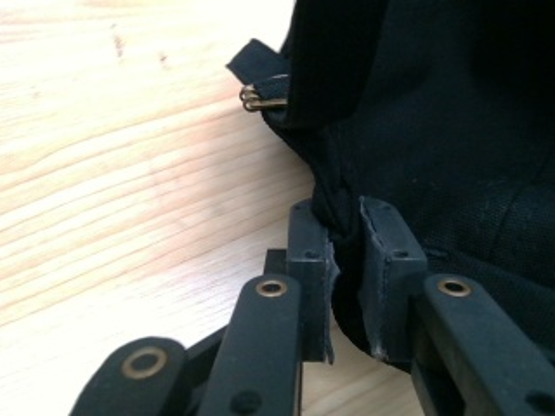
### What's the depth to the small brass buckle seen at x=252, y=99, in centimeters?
Estimated at 10.8 cm.

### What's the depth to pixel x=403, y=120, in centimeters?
Estimated at 16.5 cm.

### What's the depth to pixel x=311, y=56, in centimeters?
Estimated at 7.5 cm.

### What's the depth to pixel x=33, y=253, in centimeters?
Estimated at 14.8 cm.

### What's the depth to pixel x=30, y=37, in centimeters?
Estimated at 21.3 cm.

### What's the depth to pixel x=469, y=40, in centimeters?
Estimated at 16.6 cm.

